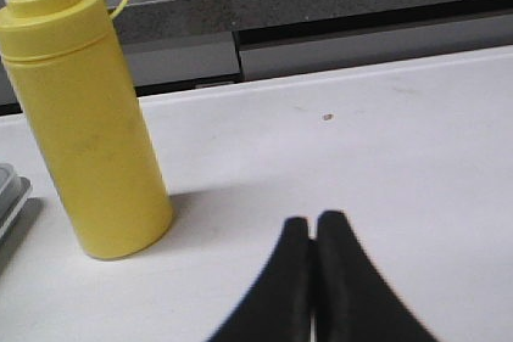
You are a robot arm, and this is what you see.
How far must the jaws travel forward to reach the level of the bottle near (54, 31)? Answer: 20.5 cm
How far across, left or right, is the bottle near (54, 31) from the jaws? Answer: left by 13.9 cm
